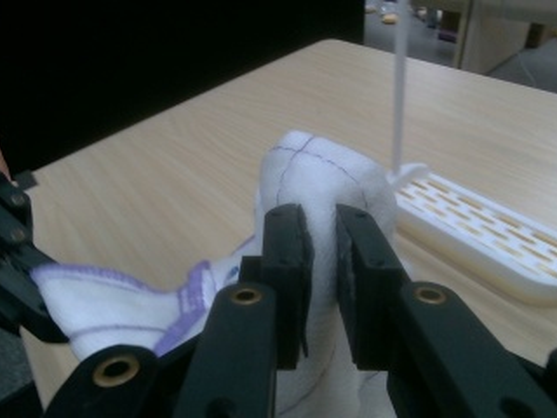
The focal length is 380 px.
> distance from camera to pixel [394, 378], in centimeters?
7.3 centimeters
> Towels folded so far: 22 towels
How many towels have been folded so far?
So far, 22 towels have been folded.
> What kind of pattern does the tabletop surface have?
Woodgrain
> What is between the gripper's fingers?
A white cloth
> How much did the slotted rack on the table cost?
Can't tell from the photo.
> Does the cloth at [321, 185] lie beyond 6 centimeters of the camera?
yes
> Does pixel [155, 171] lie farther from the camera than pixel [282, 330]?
yes
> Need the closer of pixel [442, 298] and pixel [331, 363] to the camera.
pixel [442, 298]
